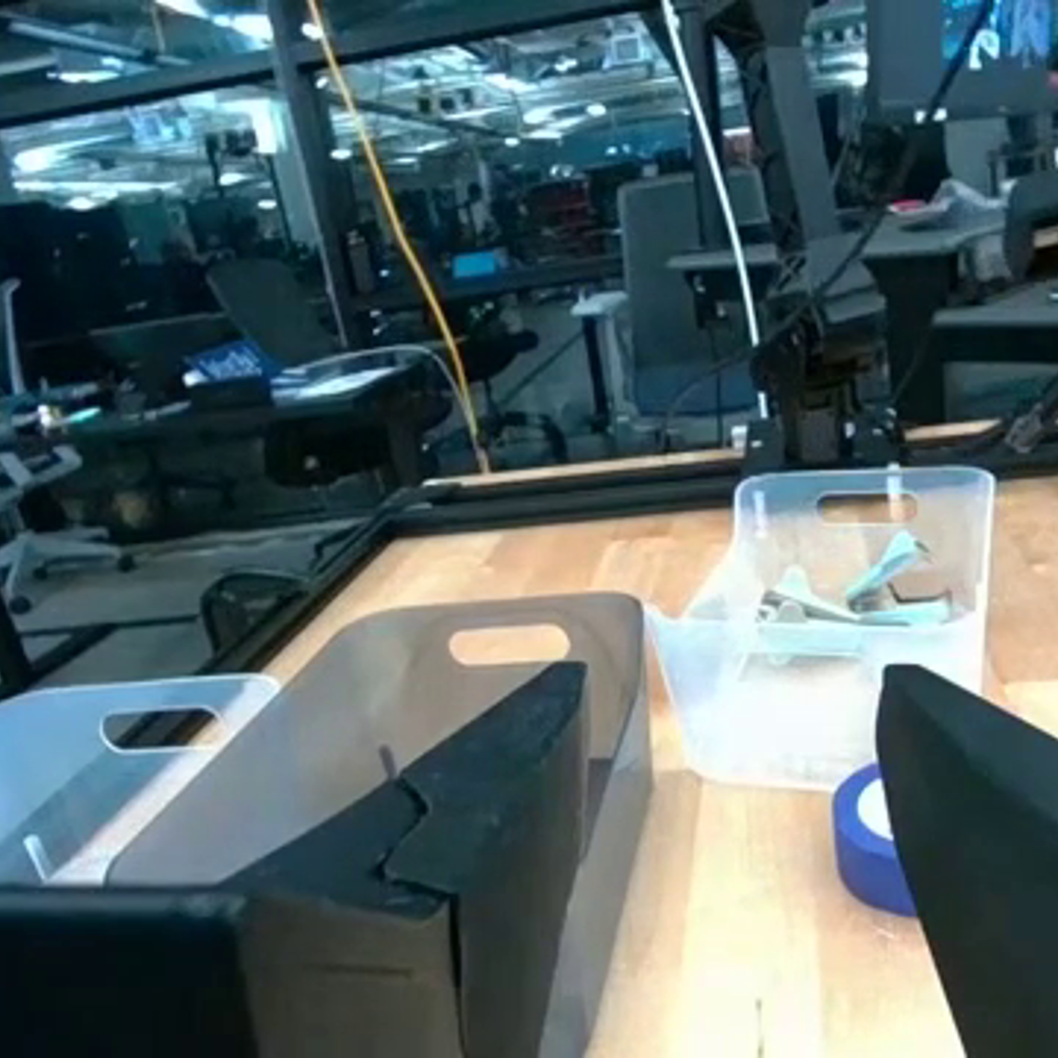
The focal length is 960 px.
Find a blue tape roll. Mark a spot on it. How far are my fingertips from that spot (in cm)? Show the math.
Where the fingertips would meet: at (731, 705), depth ≈ 11.0 cm
Blue tape roll: at (859, 812), depth ≈ 36.7 cm
Forward = object depth - fingertip depth = 36.7 - 11.0 = 25.7 cm
Right of the fingertips ≈ 7.4 cm
Down from the fingertips ≈ 8.7 cm
Total distance = √(forward² + right² + down²) = √(25.7² + 7.4² + 8.7²) = 28.1 cm
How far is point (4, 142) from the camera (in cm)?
349.9
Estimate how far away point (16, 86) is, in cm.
348.9
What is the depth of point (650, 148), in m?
3.418
